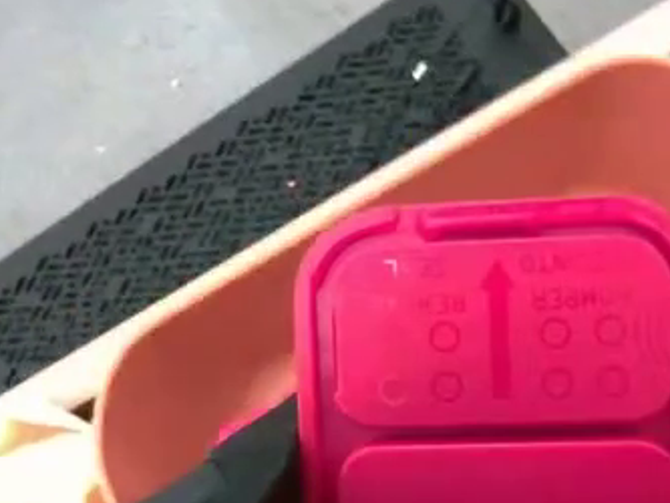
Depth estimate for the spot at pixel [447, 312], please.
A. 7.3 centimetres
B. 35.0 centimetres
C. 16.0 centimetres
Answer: A
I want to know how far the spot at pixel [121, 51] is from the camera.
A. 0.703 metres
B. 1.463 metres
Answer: B
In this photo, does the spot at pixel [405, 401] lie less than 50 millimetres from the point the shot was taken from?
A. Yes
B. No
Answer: B
